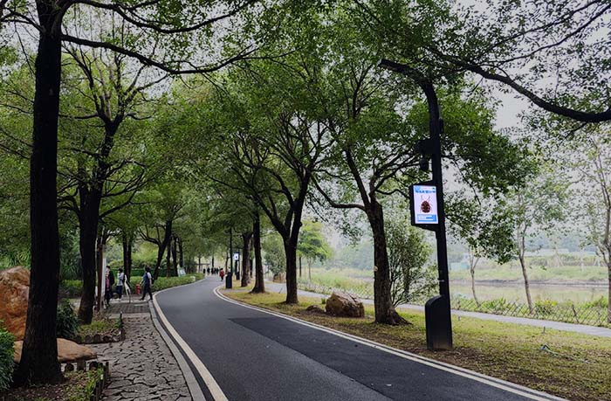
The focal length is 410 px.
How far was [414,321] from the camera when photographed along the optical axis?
14.2 metres

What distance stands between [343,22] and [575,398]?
989cm

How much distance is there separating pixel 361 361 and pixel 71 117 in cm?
1012

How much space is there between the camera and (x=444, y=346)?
8.49 metres

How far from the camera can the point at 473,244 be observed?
11.4 metres

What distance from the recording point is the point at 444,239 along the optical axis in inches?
357

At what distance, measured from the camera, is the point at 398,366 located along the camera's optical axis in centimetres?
715

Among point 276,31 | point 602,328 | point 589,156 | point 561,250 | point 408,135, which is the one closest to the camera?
point 276,31

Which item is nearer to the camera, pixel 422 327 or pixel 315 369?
pixel 315 369

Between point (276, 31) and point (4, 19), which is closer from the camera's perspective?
point (4, 19)

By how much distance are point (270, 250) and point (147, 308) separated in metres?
29.8

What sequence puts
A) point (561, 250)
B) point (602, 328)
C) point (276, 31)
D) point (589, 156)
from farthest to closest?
point (561, 250), point (589, 156), point (602, 328), point (276, 31)

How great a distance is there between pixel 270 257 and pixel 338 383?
4530 centimetres

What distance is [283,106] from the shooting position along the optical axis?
14.2 metres

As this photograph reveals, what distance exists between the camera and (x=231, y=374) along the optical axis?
6.65m

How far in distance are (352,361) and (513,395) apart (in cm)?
284

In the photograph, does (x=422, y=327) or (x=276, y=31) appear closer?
(x=276, y=31)

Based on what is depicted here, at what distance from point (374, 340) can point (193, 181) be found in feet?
29.9

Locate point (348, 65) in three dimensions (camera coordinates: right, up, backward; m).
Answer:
(1.32, 4.13, -12.53)

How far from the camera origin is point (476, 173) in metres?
11.1

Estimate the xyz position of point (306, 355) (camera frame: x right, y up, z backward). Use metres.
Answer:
(0.03, -3.05, -8.09)

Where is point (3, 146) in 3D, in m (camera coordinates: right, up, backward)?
(-7.16, 1.28, -9.72)

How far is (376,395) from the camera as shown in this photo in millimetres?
5480
